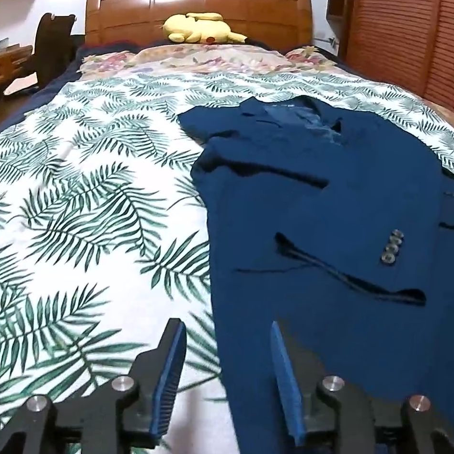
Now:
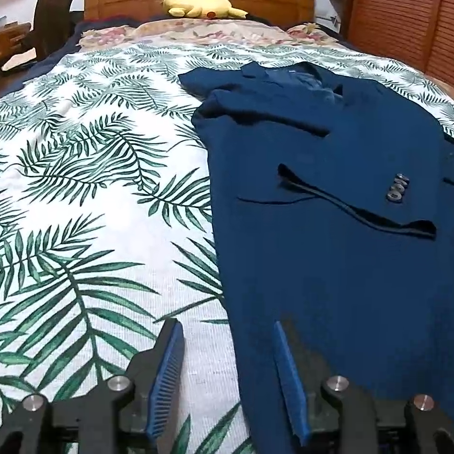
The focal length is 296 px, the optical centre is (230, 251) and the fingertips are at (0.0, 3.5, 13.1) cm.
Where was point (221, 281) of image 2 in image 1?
[219, 358]
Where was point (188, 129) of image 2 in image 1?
[188, 183]
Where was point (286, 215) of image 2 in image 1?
[282, 284]
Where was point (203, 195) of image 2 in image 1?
[202, 263]
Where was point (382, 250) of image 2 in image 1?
[371, 322]
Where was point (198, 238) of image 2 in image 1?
[199, 312]
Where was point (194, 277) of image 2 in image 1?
[195, 357]
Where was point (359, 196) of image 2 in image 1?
[353, 262]
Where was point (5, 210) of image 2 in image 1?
[12, 269]
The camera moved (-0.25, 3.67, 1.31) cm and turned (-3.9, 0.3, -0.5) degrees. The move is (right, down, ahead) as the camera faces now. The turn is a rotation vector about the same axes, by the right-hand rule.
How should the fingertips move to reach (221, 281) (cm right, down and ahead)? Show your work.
Same point in image 1: (219, 358)
Lens distortion: too large to triangulate
Depth by eye ~ 15.3 cm
Right of the camera = (x - centre x) * depth / focal length = (221 - 230) * 15.3 / 296 = -0.5 cm
Down from the camera = (y - centre y) * depth / focal length = (281 - 251) * 15.3 / 296 = 1.6 cm
Offset = (right, down, depth) - fingertips = (-0.5, 1.6, 15.3) - (0.0, 3.5, 13.1) = (-0.5, -1.9, 2.2) cm
Would the fingertips close on that exact spot? no
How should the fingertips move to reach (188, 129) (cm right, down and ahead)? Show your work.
Same point in image 1: (188, 183)
Lens distortion: too large to triangulate
Depth by eye ~ 31.2 cm
Right of the camera ~ -4.8 cm
Down from the camera ~ -13.8 cm
Offset = (right, down, depth) - fingertips = (-4.8, -13.8, 31.2) - (0.0, 3.5, 13.1) = (-4.8, -17.3, 18.1) cm
Would the fingertips close on that exact spot? no
